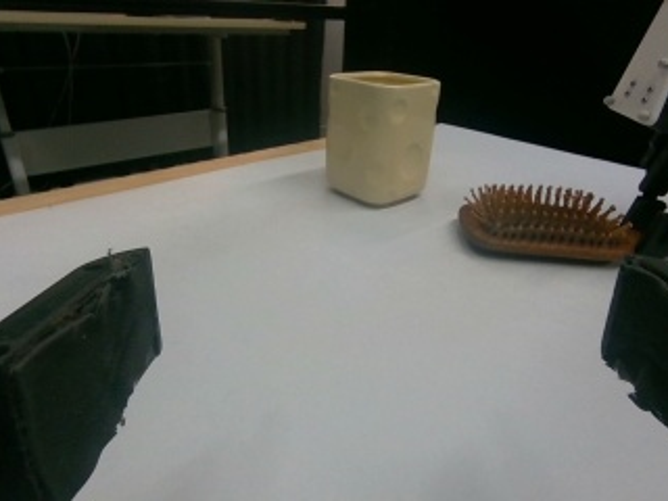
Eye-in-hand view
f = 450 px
[INFO] camera-to-point column 69, row 168 distance: 1.615 m.
[INFO] Distance (point column 606, row 441, point column 360, row 142): 0.287 m.
[INFO] farther item, point column 360, row 142 vs point column 606, row 441: Point column 360, row 142.
[INFO] farther target (point column 460, row 393, point column 351, row 182): Point column 351, row 182.
[INFO] farther object (point column 69, row 337 | point column 539, row 182): Point column 539, row 182.
